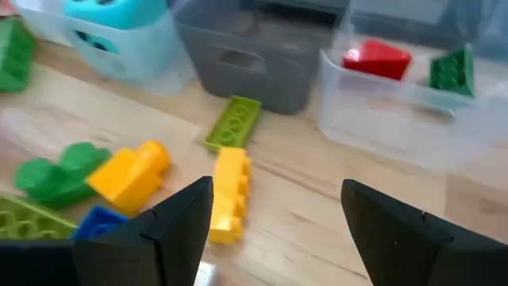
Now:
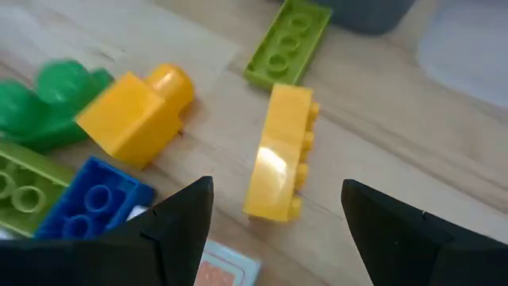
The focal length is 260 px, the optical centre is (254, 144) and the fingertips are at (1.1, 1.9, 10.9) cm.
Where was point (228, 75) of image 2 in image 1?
[193, 146]
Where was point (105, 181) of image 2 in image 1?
[106, 222]
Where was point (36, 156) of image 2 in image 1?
[53, 210]
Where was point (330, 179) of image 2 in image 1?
[265, 210]
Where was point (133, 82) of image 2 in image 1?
[128, 153]
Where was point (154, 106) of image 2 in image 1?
[142, 168]
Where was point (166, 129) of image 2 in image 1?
[150, 184]
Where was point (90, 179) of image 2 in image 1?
[94, 220]
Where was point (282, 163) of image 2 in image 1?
[226, 196]
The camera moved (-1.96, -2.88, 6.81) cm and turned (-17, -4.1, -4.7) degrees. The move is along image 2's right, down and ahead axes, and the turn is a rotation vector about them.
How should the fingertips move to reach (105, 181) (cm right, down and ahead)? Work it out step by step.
Match in image 1: (106, 222)
Lens distortion: small
With the camera's turn undone = (106, 222) rotated by (17, 4.1, 4.7) degrees = (132, 131)
Shift in y = 131 - 181 = -50 px
Pixels from centre = 131 - 144 = -13 px
Depth = (focal length * move down - pixels from centre * move ahead) / shift = (260 * (-2.88) - (-13) * 6.81) / (-50) = (-748.8 - (-88.53)) / (-50) = -660.27 / (-50) = 13.2 cm
Right of the camera = (x - centre x) * depth / focal length = (105 - 254) * 13.2 / 260 = -7.6 cm
Down from the camera = (y - centre y) * depth / focal length = (181 - 144) * 13.2 / 260 = 1.9 cm
Offset = (right, down, depth) - fingertips = (-7.6, 1.9, 13.2) - (1.1, 1.9, 10.9) = (-8.7, 0.0, 2.3) cm
Between the fingers? no
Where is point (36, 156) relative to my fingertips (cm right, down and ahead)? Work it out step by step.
Match in image 1: (53, 210)
Lens distortion: small
With the camera's turn undone = (53, 210) rotated by (17, 4.1, 4.7) degrees = (84, 116)
Shift in x = 84 - 36 = 48 px
Pixels from centre = 84 - 254 = -170 px
Depth = (focal length * move right - pixels from centre * move ahead) / shift = (260 * (-1.96) - (-170) * 6.81) / 48 = (-509.6 - (-1157.7)) / 48 = 648.1 / 48 = 13.5 cm
Right of the camera = (x - centre x) * depth / focal length = (36 - 254) * 13.5 / 260 = -11.3 cm
Down from the camera = (y - centre y) * depth / focal length = (156 - 144) * 13.5 / 260 = 0.6 cm
Offset = (right, down, depth) - fingertips = (-11.3, 0.6, 13.5) - (1.1, 1.9, 10.9) = (-12.4, -1.3, 2.6) cm
Between the fingers? no
